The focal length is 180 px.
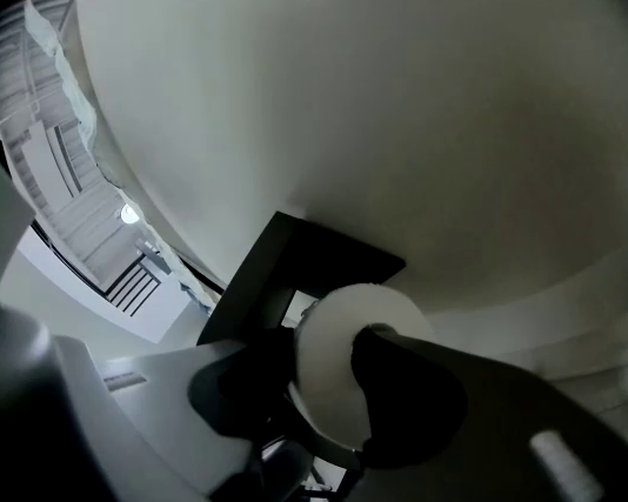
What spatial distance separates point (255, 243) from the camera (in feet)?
0.346

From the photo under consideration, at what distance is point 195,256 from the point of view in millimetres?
545

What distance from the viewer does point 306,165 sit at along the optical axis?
85 millimetres

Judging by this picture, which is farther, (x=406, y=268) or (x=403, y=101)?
(x=406, y=268)

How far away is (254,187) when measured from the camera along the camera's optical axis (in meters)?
0.118

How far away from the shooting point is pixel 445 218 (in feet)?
0.234

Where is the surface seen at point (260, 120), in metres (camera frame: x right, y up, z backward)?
(-0.028, 0.064, -0.074)

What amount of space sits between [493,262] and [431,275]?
42mm

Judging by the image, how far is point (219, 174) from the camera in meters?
0.125

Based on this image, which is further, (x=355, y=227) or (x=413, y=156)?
(x=355, y=227)

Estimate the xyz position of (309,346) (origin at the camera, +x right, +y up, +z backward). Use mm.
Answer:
(-3, -48, -85)

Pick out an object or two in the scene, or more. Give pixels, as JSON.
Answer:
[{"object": "holder", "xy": [307, 258]}, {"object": "roll", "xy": [329, 328]}]

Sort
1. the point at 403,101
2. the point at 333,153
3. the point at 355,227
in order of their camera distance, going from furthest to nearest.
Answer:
the point at 355,227 > the point at 333,153 > the point at 403,101

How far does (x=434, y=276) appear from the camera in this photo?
10.7cm

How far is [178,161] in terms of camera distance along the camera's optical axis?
0.137m

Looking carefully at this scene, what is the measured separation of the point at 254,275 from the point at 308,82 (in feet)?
0.307

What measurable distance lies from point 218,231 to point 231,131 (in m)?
0.169
